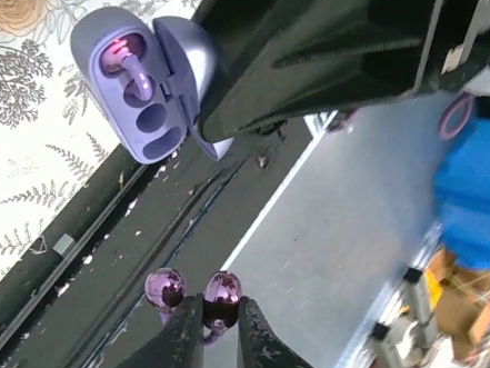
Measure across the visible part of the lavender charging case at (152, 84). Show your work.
Physical size ≈ 4.2 cm
Edges: (95, 95), (212, 74)
Size in the image = √((212 − 95)² + (95 − 74)²) = 119 px
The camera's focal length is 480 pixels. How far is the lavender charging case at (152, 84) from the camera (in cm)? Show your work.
Depth = focal length × physical size / size in the image = 480 × 4.2 / 119 = 16.9 cm
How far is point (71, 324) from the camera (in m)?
0.34
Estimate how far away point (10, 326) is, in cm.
31.2
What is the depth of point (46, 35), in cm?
26.6
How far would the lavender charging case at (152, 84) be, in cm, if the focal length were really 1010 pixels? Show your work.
Depth = focal length × physical size / size in the image = 1010 × 4.2 / 119 = 35.6 cm
